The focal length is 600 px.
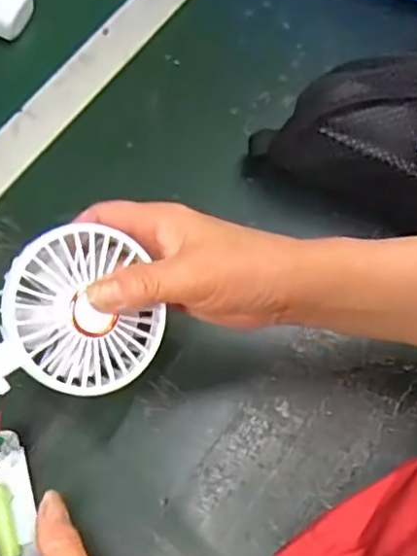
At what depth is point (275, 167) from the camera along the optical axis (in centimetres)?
48.3

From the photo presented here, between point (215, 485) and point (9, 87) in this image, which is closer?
point (215, 485)

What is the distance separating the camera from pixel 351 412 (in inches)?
16.63

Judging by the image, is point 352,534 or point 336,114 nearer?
point 352,534

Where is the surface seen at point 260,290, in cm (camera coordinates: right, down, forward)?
(2.6, 0.8, 32.7)

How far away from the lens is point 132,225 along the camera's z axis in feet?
1.107

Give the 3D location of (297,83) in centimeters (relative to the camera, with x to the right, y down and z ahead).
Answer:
(7.1, -15.5, 55.0)

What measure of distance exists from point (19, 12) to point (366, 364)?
0.422 m

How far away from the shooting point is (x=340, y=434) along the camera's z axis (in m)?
0.413

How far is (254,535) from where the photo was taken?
37.7 cm

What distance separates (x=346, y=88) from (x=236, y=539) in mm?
315

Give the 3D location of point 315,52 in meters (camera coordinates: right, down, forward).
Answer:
(0.086, -0.184, 0.568)

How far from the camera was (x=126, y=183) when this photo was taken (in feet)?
1.639

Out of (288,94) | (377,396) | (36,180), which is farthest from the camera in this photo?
(288,94)

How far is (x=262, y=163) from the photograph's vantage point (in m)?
0.486

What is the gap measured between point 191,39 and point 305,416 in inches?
13.25

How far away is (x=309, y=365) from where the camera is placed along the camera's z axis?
43.5 centimetres

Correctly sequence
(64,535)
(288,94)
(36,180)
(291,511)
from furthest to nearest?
(288,94) → (36,180) → (291,511) → (64,535)

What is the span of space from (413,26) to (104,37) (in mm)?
266

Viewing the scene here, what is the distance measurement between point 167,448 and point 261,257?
152 millimetres

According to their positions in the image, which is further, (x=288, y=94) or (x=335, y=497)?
(x=288, y=94)

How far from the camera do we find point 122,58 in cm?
55.4

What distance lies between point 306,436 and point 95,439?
0.144 meters
